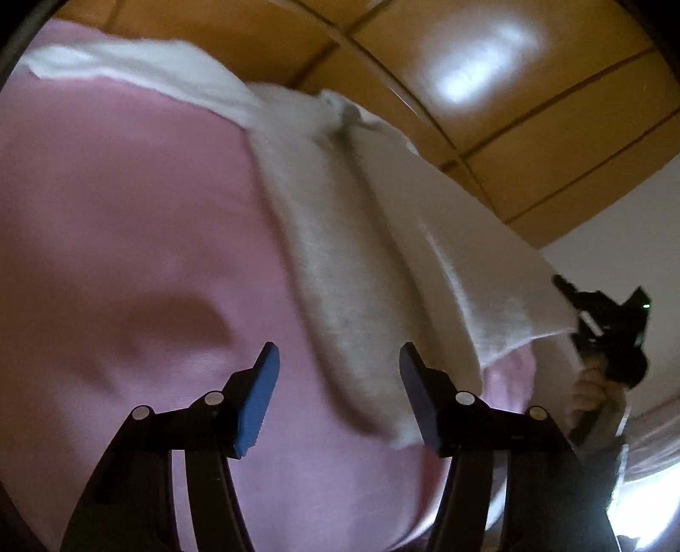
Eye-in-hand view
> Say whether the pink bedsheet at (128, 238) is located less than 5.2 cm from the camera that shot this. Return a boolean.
False
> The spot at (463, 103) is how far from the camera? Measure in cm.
Depth: 34.2 cm.
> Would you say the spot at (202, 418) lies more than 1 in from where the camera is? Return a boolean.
True
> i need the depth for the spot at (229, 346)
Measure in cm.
Roughly 11.5 cm from the viewpoint.
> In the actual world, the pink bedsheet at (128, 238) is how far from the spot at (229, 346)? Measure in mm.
Around 76 mm, point to point.
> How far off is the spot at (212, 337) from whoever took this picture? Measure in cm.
Close to 11.1 cm.
